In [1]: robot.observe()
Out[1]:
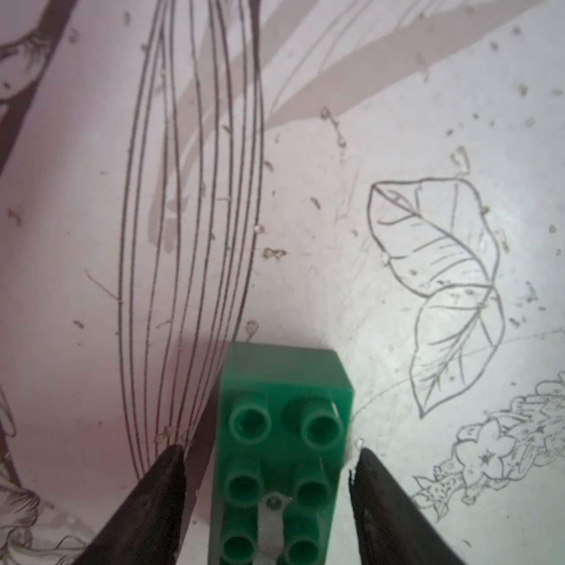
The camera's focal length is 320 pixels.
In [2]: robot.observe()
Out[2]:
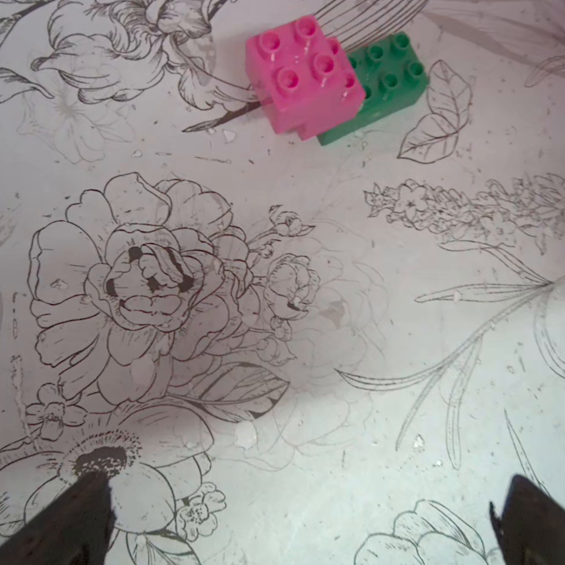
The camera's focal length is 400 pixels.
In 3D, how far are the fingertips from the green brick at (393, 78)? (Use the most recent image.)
approx. 18.7 centimeters
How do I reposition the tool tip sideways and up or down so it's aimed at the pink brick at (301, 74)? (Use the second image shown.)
left by 0.2 centimeters and up by 8.3 centimeters
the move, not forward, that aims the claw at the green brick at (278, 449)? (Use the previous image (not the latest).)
right by 0.2 centimeters and up by 2.1 centimeters
